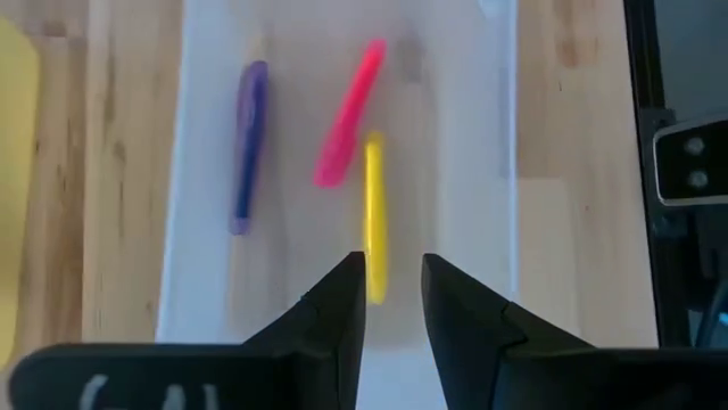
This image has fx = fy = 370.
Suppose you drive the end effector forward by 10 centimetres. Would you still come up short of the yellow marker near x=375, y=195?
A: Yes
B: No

B

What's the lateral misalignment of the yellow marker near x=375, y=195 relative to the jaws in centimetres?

0.6 centimetres to the left.

